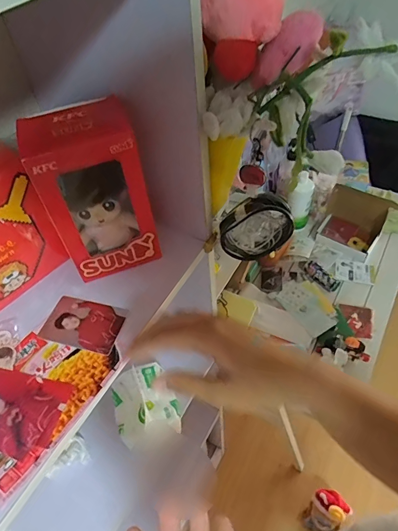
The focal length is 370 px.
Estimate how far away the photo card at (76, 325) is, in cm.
42.4
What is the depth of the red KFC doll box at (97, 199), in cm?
42.0
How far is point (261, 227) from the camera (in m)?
0.459
